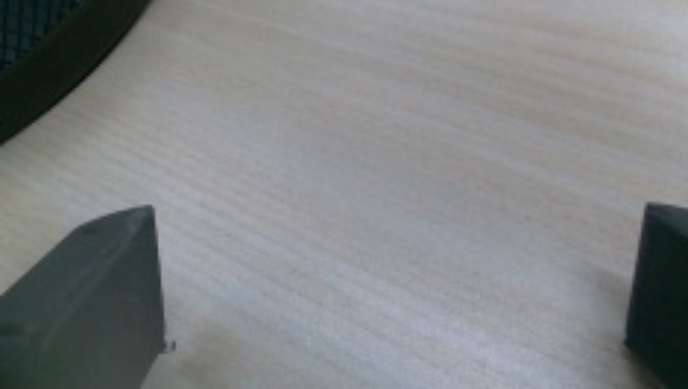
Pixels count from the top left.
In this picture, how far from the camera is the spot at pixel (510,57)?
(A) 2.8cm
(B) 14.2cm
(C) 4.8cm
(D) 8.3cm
B
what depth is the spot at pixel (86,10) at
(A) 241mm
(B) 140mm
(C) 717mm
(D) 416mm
B
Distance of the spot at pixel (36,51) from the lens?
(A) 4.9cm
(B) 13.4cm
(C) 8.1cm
B
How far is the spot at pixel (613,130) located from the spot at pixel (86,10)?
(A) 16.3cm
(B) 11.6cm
B
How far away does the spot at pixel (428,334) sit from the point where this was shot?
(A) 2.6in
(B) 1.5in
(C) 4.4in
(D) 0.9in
C
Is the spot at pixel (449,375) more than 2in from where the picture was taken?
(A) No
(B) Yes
B
